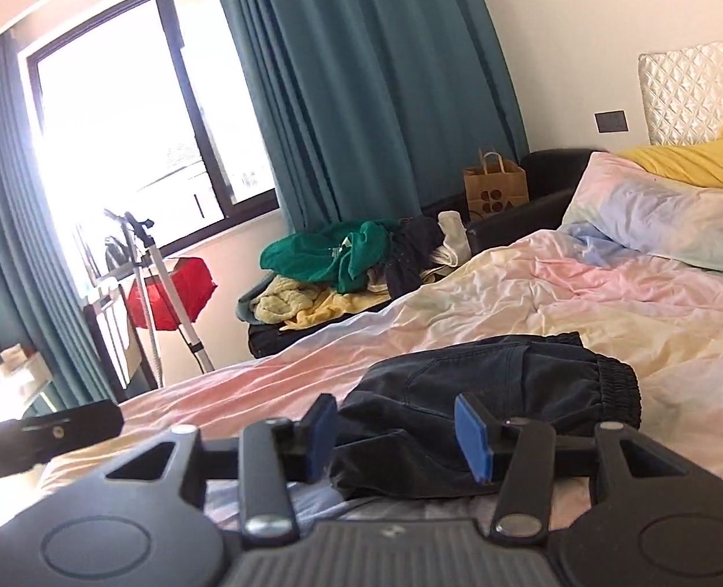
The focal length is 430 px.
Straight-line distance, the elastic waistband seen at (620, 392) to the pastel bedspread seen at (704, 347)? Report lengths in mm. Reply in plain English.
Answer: The Euclidean distance from the elastic waistband seen at (620, 392) to the pastel bedspread seen at (704, 347) measures 231 mm.
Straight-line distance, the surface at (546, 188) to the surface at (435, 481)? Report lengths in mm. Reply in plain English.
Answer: The Euclidean distance from the surface at (546, 188) to the surface at (435, 481) measures 1770 mm.
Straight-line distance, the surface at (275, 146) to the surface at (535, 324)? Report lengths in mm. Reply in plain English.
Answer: The Euclidean distance from the surface at (275, 146) to the surface at (535, 324) measures 1536 mm.
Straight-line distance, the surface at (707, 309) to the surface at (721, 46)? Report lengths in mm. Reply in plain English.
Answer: The Euclidean distance from the surface at (707, 309) to the surface at (721, 46) measures 878 mm.
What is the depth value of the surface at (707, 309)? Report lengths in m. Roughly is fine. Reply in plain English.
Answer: The distance from the camera to the surface at (707, 309) is 0.54 m.
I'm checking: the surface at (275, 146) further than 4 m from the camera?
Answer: no
